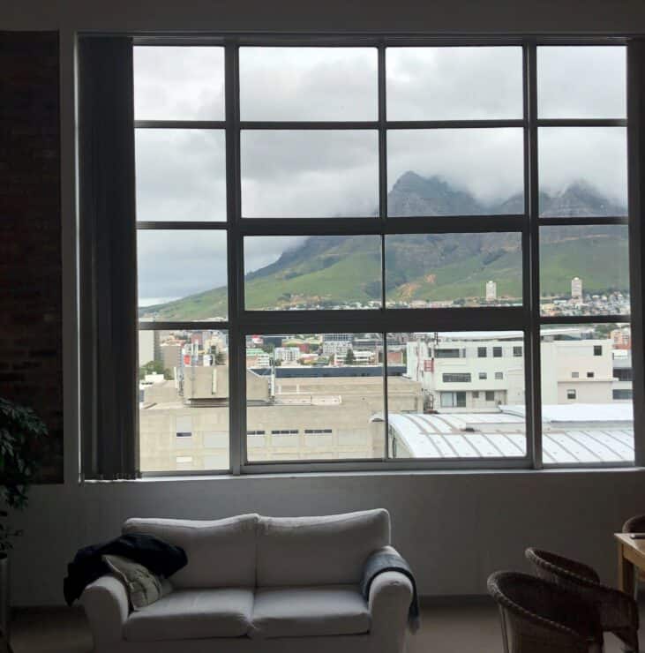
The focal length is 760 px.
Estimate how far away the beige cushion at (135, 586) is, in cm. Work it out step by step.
Opposite edges: (106, 554), (137, 610)
Actual size ~ 34.6 cm
Size in the image = sqrt((137 - 106)**2 + (610 - 554)**2) = 64 px
Distance from the camera = focal length * actual size / size in the image = 760 * 34.6 / 64 = 410.9 cm
